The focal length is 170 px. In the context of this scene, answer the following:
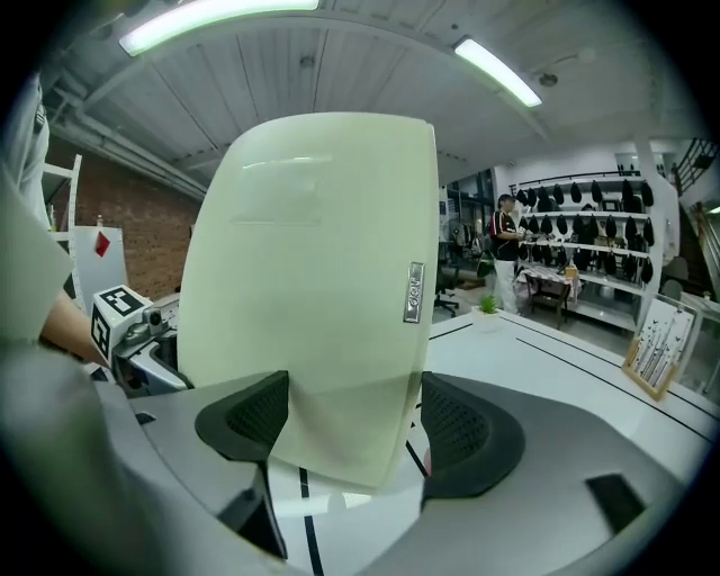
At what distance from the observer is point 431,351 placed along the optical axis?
0.967ft

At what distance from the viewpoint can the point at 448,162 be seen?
9.805 ft

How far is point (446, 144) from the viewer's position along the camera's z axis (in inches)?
93.06

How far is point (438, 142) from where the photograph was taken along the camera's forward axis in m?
2.325
